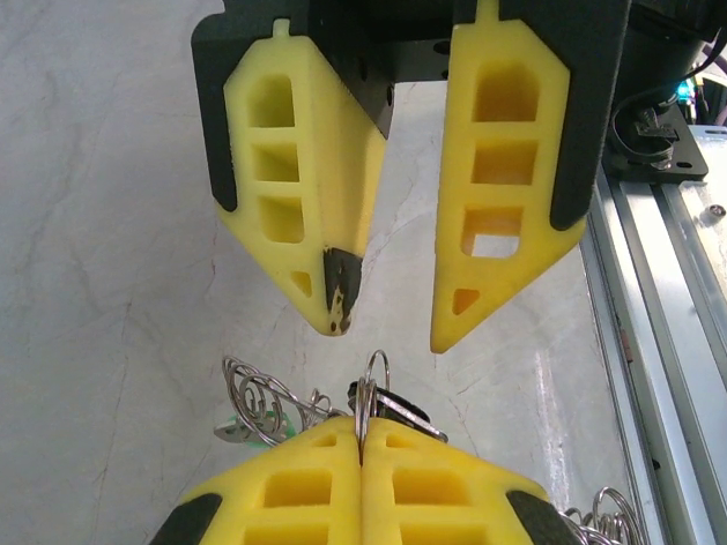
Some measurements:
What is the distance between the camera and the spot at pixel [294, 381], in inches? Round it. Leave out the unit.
10
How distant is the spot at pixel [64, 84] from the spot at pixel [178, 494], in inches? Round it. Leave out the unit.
15
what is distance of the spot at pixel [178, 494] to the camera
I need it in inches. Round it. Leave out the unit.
8
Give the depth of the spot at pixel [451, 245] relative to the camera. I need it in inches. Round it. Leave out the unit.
3
